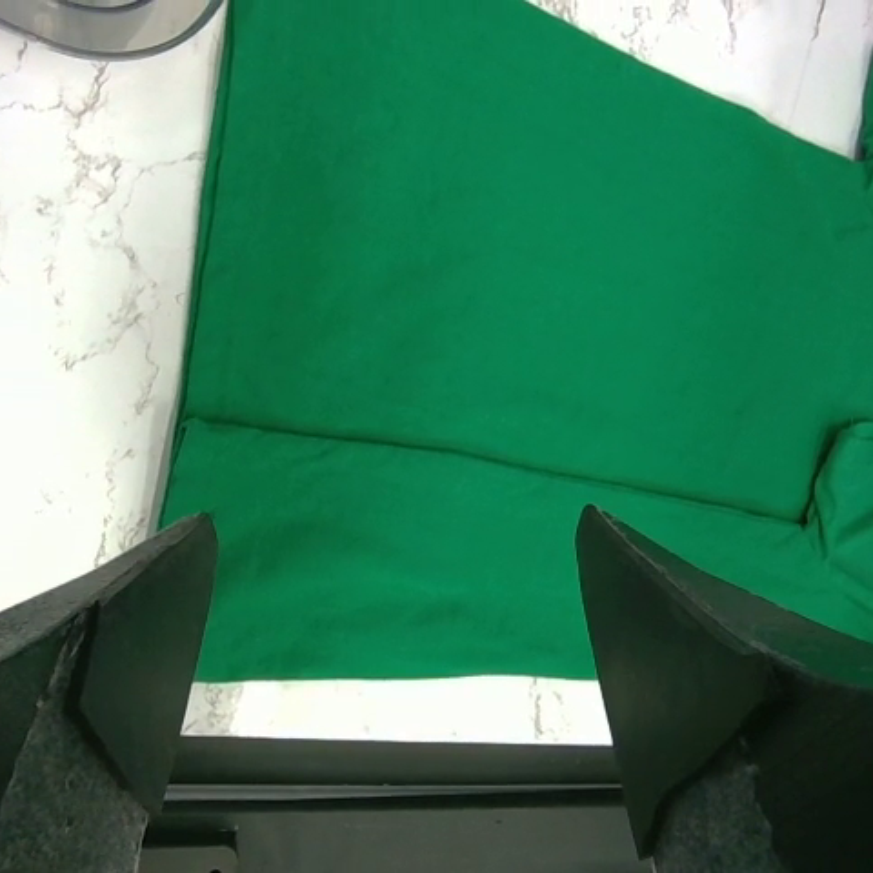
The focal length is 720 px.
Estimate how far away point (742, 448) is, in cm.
42.5
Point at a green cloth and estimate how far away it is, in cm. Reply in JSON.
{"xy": [537, 328], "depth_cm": 35.7}
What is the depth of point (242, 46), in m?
0.28
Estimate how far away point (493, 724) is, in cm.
38.2
